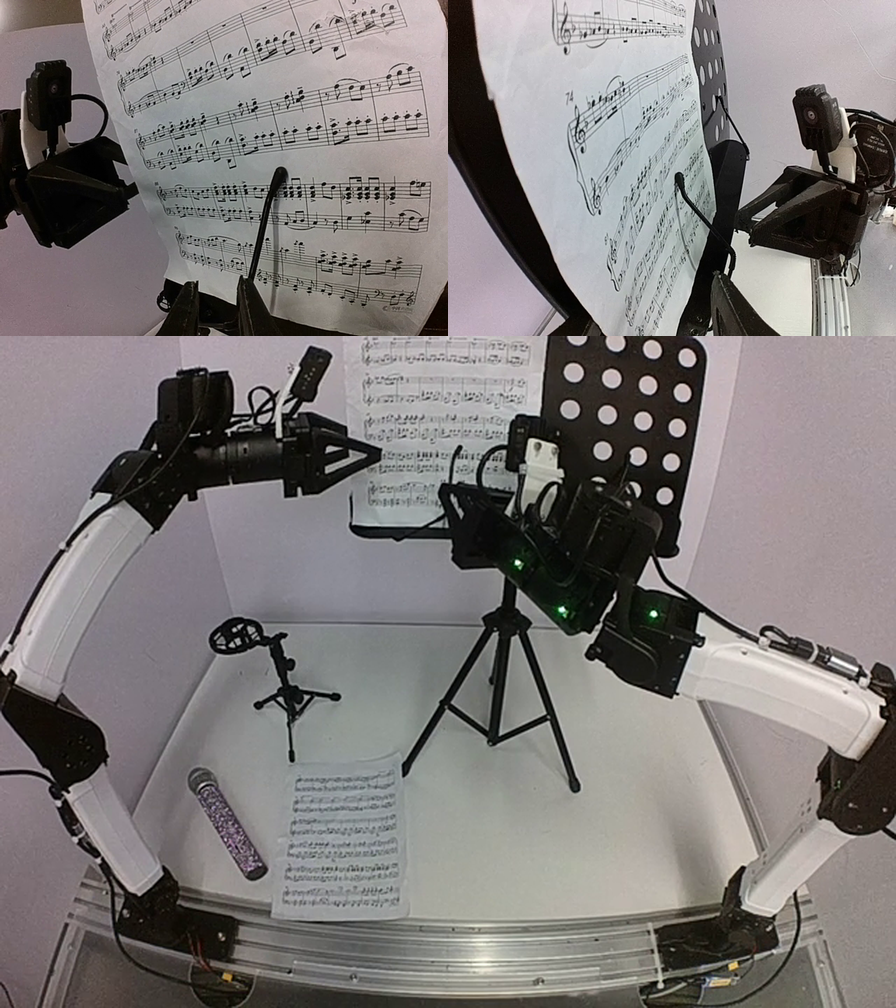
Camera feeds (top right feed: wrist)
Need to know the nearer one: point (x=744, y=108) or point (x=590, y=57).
Pretty sure it's point (x=590, y=57).

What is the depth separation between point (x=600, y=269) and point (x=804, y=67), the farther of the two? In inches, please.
That's about 19.2 inches.

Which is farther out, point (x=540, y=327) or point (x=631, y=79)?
Point (x=540, y=327) is the farther one.

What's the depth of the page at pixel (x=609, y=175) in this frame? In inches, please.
I'd estimate 3.3 inches.

